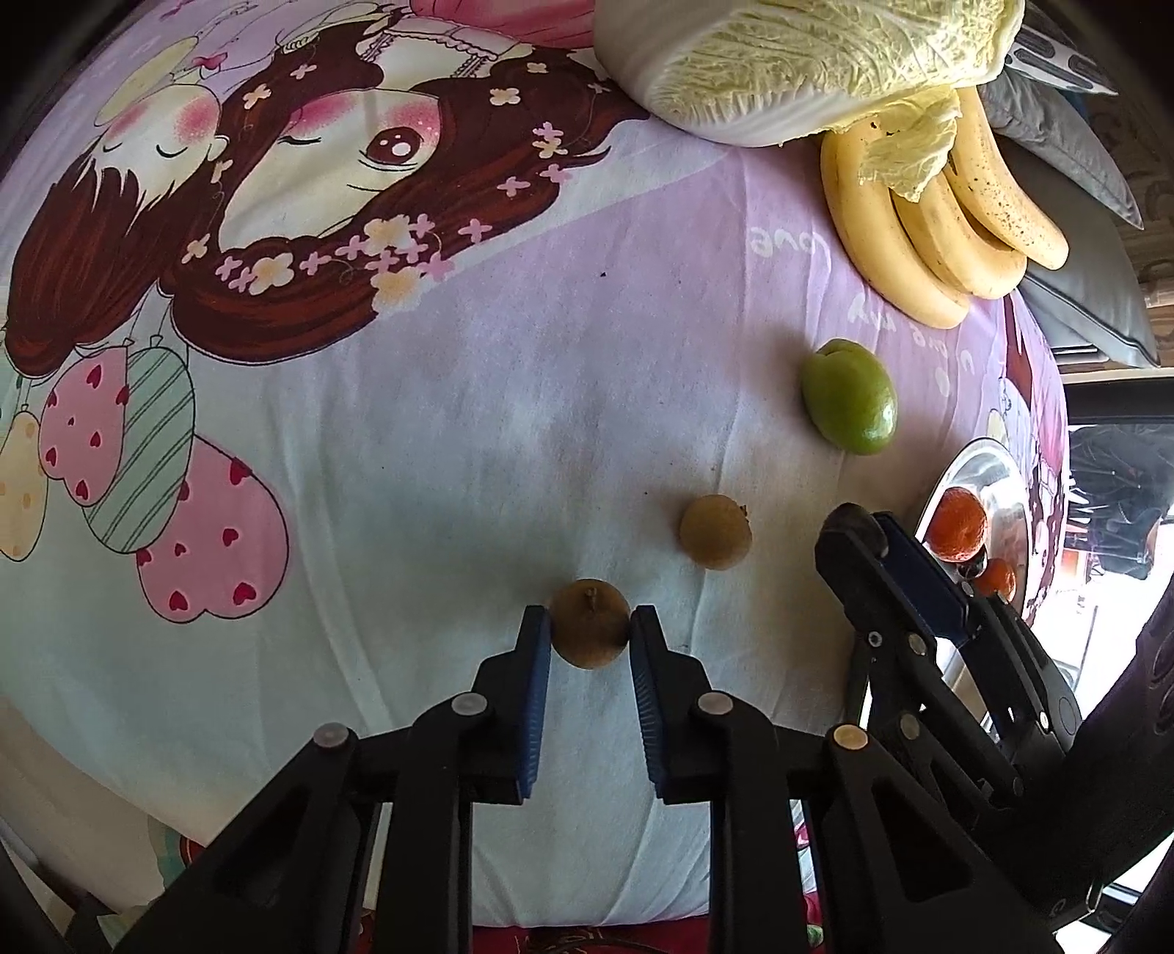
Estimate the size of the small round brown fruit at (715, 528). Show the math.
Physical size ≈ 2.5 cm
Edge pixels: (715, 494), (715, 569)
Size in the image = 569 - 494 = 75 px
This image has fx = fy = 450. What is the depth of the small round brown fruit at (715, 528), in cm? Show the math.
Distance = focal length · physical size / size in the image = 450 · 2.5 / 75 = 15.0 cm
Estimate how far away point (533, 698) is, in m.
0.082
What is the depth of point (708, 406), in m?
0.155
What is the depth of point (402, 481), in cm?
12.8
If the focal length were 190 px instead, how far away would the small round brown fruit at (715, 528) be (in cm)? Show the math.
Distance = focal length · physical size / size in the image = 190 · 2.5 / 75 = 6.3 cm
